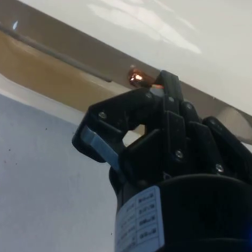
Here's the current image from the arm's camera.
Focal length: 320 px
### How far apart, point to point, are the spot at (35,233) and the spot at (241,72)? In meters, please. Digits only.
0.521

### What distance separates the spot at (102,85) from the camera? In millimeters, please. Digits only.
527

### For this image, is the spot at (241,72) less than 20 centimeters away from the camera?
No.

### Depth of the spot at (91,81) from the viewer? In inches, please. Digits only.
20.7

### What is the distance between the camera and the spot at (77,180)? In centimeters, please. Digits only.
60.1

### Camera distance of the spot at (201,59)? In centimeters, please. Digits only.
27.5

